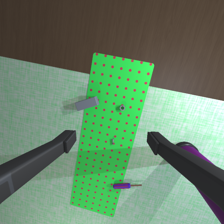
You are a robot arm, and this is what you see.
the spot at pixel (56,116) camera range (metres): 0.46
true distance the nut at (122,109) to the screwdriver at (124,186) (metres): 0.32
depth of the block at (87,103) (metres): 0.40
